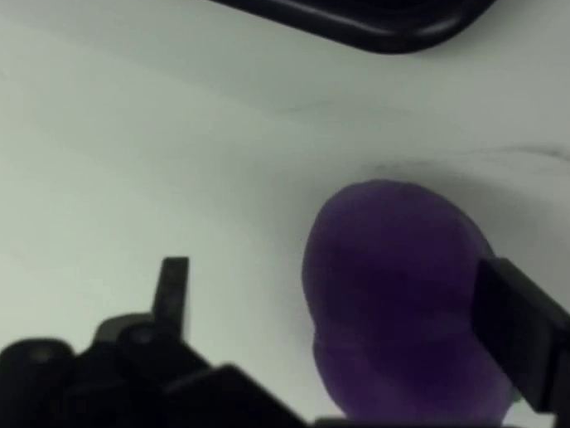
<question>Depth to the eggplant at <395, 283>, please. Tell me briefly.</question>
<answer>Maybe 18.3 centimeters.</answer>
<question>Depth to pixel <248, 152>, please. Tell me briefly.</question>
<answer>Maybe 24.9 centimeters.</answer>
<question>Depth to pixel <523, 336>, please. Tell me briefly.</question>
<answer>Maybe 14.5 centimeters.</answer>
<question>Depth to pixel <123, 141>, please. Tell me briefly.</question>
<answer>Maybe 25.7 centimeters.</answer>
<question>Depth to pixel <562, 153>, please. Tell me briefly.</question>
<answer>Maybe 23.2 centimeters.</answer>
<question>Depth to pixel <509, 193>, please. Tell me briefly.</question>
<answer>Maybe 23.5 centimeters.</answer>
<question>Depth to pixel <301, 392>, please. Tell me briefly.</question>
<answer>Close to 24.8 centimeters.</answer>
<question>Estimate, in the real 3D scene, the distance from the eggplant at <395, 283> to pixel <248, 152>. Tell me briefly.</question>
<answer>Around 9.3 centimeters, point to point.</answer>
